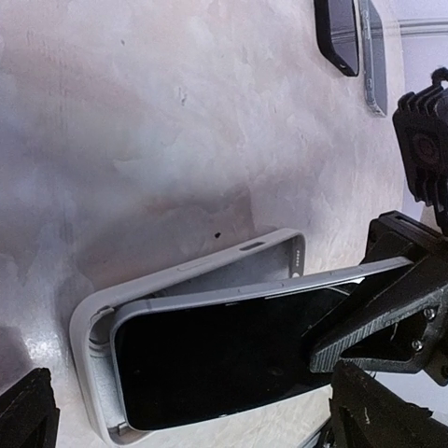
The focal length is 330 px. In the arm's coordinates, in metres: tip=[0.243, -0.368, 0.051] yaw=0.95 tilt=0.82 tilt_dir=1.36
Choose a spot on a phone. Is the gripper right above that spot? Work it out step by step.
Phone: pixel (335, 14)
Going straight down, the gripper lands at: (151, 363)
Offset right in the picture ≈ 0.203 m
Offset up in the picture ≈ 0.202 m
Picture right, in the arm's axes = (cos(yaw), sin(yaw)) = (cos(0.95), sin(0.95)) = (0.582, 0.813)
Picture up, in the arm's axes = (-sin(yaw), cos(yaw)) = (-0.813, 0.582)
Move = offset right × picture right + offset up × picture up = 0.203 × (0.582, 0.813) + 0.202 × (-0.813, 0.582) = (-0.046, 0.283) m
Target = tip + move = (0.243, -0.368) + (-0.046, 0.283) = (0.197, -0.085) m
Distance to move = √((-0.046)² + 0.283²) = 0.287 m
Lined up (within 0.02 m)? 0.287 ≥ 0.02, so no
